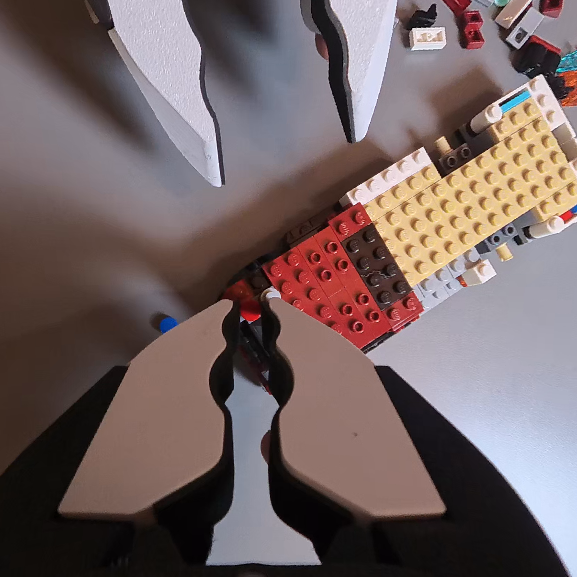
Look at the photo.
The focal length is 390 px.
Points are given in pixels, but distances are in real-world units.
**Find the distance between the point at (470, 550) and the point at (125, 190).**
The point at (125, 190) lies at a distance from the point at (470, 550) of about 0.170 m.

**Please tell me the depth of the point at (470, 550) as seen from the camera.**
The point at (470, 550) appears at a camera distance of 0.057 m.

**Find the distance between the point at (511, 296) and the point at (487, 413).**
The point at (511, 296) and the point at (487, 413) sit about 0.059 m from each other.

